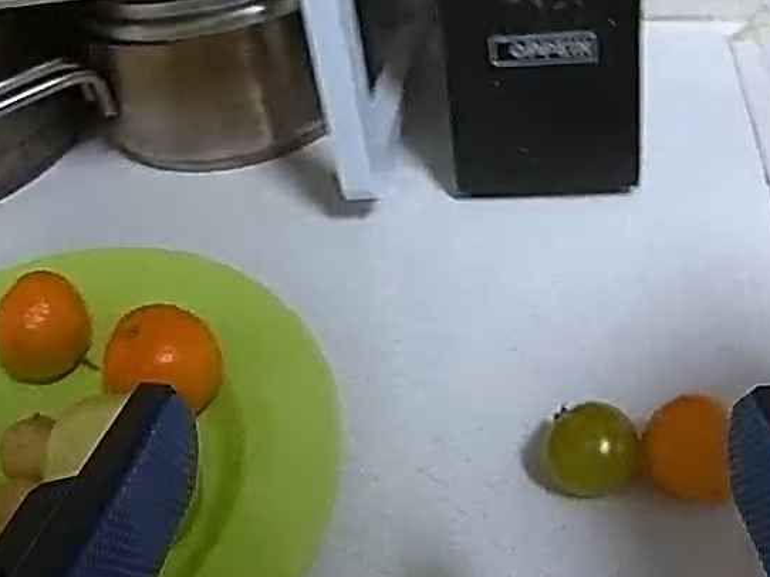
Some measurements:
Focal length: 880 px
Question: Facing the same way as the lens, would the dull green round fruit at pixel <594, 456> be off to your right or left?
Answer: right

Question: For the quickest grab of the dull green round fruit at pixel <594, 456>, should the gripper parked at the left or right edge of the picture be used?
Answer: right

